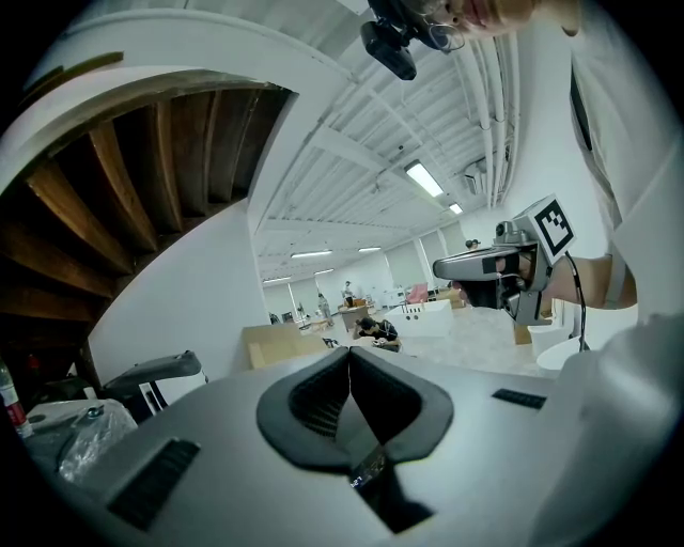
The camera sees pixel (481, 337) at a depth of 2289 millimetres.
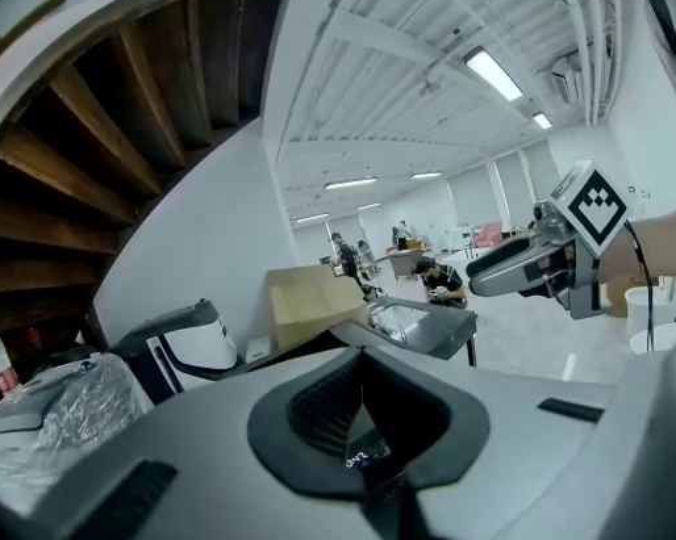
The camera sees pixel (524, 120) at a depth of 1980 millimetres.
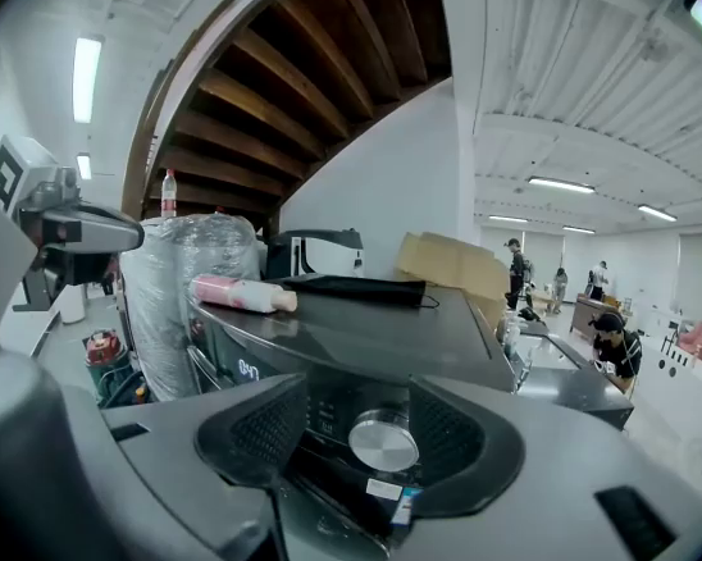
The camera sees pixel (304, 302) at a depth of 308 millimetres.
